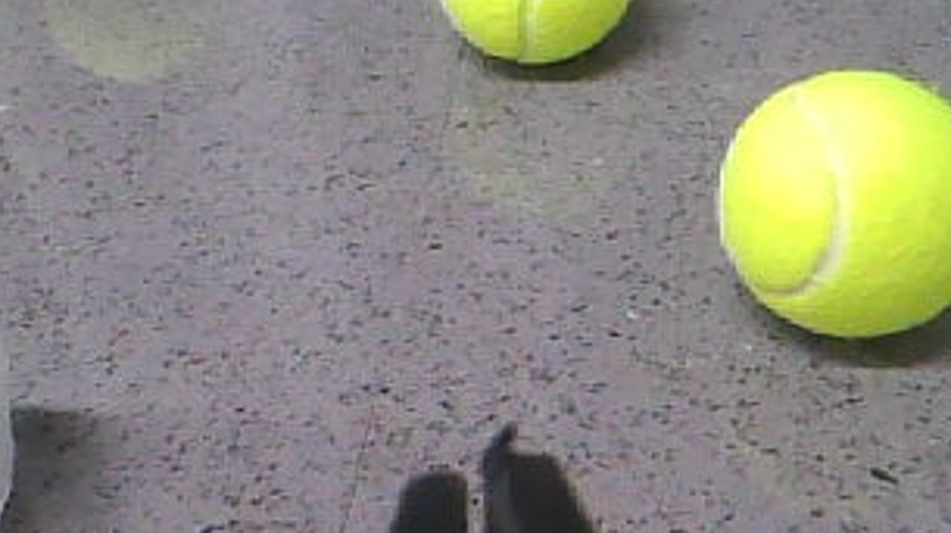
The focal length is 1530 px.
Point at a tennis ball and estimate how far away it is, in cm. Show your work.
Location: (859, 194)
Edges: (859, 73), (859, 335)
Span in the image = 335 − 73 = 262 px
Actual span ≈ 6.4 cm
Distance = focal length × actual span / span in the image = 1530 × 6.4 / 262 = 37.4 cm
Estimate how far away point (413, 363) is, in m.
0.397
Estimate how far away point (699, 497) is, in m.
0.352
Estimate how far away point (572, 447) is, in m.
0.368
